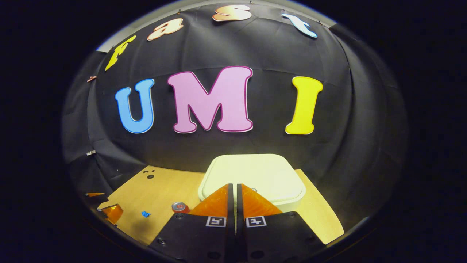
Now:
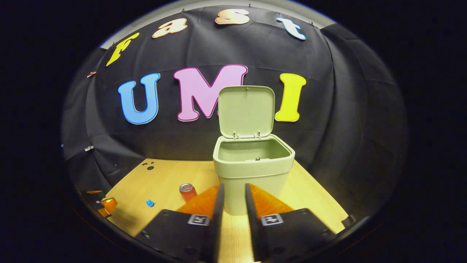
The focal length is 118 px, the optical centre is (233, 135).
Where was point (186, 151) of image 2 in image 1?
[186, 163]
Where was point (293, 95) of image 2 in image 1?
[307, 102]
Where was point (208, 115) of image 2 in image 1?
[206, 127]
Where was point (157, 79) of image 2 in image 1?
[151, 86]
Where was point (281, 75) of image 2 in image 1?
[294, 78]
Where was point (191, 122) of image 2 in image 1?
[189, 134]
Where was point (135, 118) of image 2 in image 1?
[132, 126]
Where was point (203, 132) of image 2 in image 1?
[203, 145]
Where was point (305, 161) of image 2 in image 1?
[316, 177]
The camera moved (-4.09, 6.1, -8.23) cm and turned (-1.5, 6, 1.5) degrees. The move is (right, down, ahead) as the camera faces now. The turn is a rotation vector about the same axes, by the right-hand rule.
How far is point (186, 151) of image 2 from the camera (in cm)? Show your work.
In image 1: (186, 163)
Lens distortion: too large to triangulate
Estimated depth: about 67.7 cm
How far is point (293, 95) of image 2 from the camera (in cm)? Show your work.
In image 1: (307, 102)
Lens distortion: too large to triangulate
Estimated depth: about 52.1 cm
